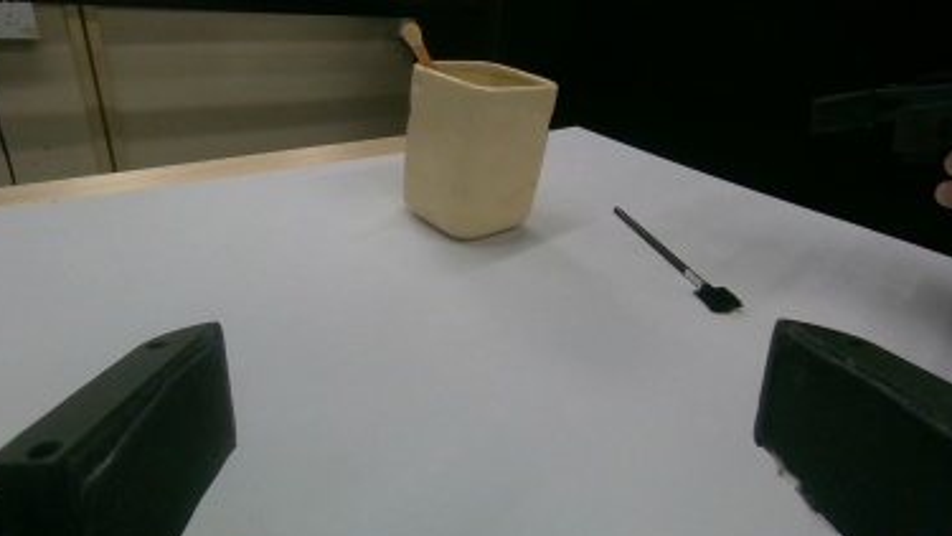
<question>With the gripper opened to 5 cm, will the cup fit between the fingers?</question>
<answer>no</answer>
